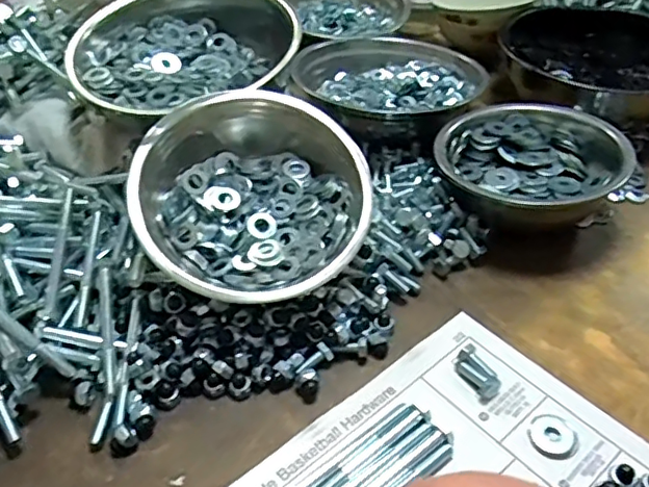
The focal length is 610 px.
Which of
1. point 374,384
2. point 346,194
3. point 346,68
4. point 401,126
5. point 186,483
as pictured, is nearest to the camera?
point 186,483

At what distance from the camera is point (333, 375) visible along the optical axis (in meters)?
0.463

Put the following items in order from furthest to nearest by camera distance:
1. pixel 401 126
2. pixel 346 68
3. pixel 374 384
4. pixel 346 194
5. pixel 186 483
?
pixel 346 68 → pixel 401 126 → pixel 346 194 → pixel 374 384 → pixel 186 483

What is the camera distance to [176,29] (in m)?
0.647

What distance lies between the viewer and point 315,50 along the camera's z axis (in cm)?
70.0

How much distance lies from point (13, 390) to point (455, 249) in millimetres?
367

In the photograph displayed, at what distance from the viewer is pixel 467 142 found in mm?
621

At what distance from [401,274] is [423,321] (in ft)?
0.149

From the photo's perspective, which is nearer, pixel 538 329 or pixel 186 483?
pixel 186 483

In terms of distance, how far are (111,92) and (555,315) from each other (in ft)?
1.454

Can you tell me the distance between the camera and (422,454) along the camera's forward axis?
40.4 cm

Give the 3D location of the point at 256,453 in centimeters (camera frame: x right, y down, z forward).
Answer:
(-4.6, 14.3, 41.3)

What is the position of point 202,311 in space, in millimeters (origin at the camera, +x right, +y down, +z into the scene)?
(-94, 53, 469)

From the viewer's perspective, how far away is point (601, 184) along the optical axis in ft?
1.848

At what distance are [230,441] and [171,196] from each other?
202 millimetres

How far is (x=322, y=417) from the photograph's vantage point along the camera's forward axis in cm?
43.1

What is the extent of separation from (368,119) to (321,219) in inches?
7.85

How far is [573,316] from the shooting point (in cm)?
50.2

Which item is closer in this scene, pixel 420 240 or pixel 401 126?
pixel 420 240

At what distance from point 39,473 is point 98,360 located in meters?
0.087

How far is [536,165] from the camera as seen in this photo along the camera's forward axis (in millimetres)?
602

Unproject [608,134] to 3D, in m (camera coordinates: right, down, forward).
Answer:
(0.277, -0.106, 0.591)

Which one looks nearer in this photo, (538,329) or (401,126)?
(538,329)
